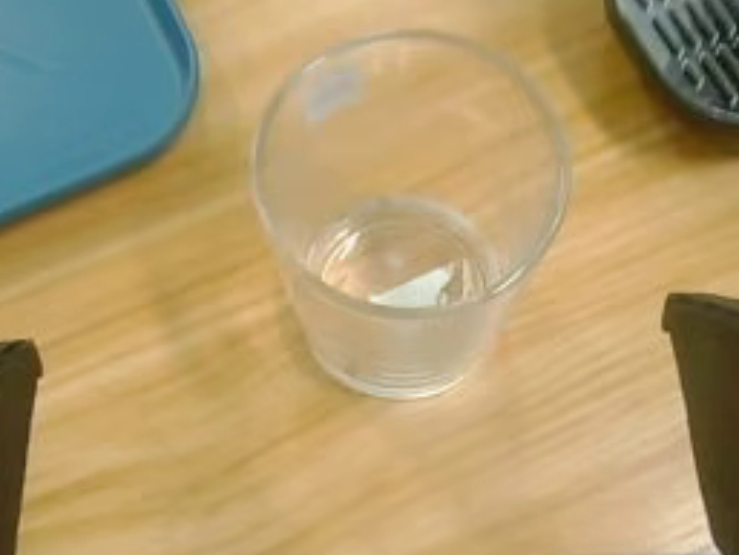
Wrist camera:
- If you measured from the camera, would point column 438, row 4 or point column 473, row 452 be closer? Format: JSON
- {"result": "point column 473, row 452"}
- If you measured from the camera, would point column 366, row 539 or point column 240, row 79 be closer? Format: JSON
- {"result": "point column 366, row 539"}
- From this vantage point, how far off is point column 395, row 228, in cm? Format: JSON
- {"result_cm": 27.8}
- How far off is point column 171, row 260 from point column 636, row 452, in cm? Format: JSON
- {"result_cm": 15.7}
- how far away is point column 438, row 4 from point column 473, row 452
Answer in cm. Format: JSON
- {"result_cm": 16.0}
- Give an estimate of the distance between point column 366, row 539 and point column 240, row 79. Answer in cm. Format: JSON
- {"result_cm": 16.3}
